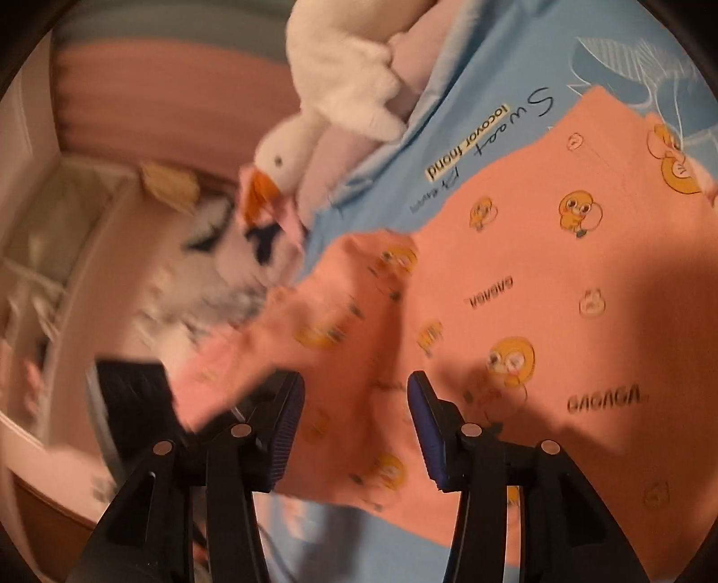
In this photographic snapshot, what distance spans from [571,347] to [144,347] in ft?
5.401

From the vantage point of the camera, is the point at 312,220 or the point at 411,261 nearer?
the point at 411,261

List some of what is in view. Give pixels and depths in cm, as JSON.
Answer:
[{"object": "orange garment", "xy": [515, 278], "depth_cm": 12.1}]

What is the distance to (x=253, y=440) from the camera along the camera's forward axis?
73 millimetres

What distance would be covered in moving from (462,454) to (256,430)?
6.4 cm

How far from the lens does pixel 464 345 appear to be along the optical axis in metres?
0.140

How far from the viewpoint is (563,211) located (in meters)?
0.100

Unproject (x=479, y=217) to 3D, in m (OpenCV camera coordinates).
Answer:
(0.075, -0.057, 0.154)

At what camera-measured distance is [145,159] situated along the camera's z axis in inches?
41.57

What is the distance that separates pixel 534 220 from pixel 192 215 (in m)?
1.782

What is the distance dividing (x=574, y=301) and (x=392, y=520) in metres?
0.156

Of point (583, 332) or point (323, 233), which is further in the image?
point (323, 233)

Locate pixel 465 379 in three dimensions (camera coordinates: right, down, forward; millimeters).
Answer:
(55, 37, 132)

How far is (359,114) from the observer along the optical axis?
0.298 metres

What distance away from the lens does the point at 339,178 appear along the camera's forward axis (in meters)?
0.391

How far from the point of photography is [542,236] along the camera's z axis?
0.111 metres

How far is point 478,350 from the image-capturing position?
13.1 cm

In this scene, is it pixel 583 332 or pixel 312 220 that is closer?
pixel 583 332
